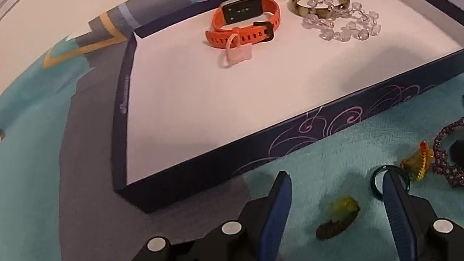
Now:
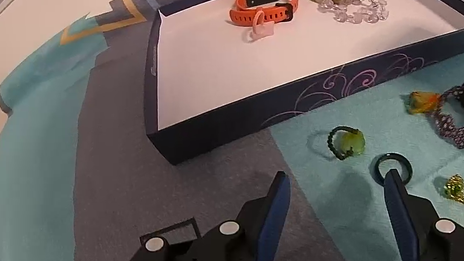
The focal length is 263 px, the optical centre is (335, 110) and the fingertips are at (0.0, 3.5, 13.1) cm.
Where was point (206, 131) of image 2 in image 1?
[177, 181]
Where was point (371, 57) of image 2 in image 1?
[357, 92]
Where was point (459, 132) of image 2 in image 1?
[454, 170]
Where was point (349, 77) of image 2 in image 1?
[331, 118]
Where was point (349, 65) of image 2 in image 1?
[331, 105]
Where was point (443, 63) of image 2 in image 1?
[442, 86]
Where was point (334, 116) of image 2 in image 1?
[315, 158]
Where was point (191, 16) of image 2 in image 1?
[168, 36]
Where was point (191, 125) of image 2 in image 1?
[160, 178]
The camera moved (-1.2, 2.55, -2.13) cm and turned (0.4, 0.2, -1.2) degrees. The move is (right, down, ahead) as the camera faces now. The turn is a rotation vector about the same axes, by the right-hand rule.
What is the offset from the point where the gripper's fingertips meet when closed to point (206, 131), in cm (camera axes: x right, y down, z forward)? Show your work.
In image 1: (177, 181)
Lens distortion: too large to triangulate
Estimated depth ≈ 13.6 cm
Right of the camera ≈ -7.3 cm
Down from the camera ≈ 1.2 cm
Offset = (right, down, depth) - fingertips = (-7.3, 1.2, 13.6) - (0.0, 3.5, 13.1) = (-7.3, -2.3, 0.5) cm
Between the fingers? no
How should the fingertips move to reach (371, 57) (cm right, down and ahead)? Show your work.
In image 1: (357, 92)
Lens distortion: small
With the camera's turn undone = (357, 92) rotated by (-0.4, -0.2, 1.2) degrees = (356, 94)
Parallax in y = 94 - 57 = 37 px
Pixels from centre = 94 - 110 = -16 px
Depth = (focal length · move down - pixels from centre · move ahead) / parallax = (263 · 2.55 - (-16) · (-2.13)) / 37 = (670.65 - 34.08) / 37 = 636.57 / 37 = 17.2 cm
Right of the camera = (x - centre x) · depth / focal length = (371 - 335) · 17.2 / 263 = 2.4 cm
Down from the camera = (y - centre y) · depth / focal length = (57 - 110) · 17.2 / 263 = -3.5 cm
Offset = (right, down, depth) - fingertips = (2.4, -3.5, 17.2) - (0.0, 3.5, 13.1) = (2.4, -7.0, 4.1) cm
Between the fingers? no
